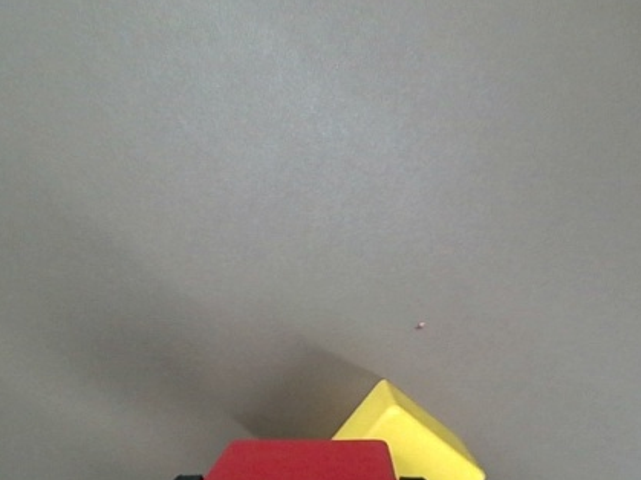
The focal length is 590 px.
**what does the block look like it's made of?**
Possibly plastic or foam

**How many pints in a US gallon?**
There are 8 pints in a US gallon.

**Depth reading at the spot at pixel (565,9) (inches)? Digits only.**
11.0

**How far does the camera sit from the yellow block at (416,447) (inches)? Digits only.**
9.0

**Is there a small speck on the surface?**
Yes, there's a tiny reddish speck on it.

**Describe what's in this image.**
A plain grey surface with a yellow block near the bottom edge, partly hidden by a red object that looks like part of the gripper.

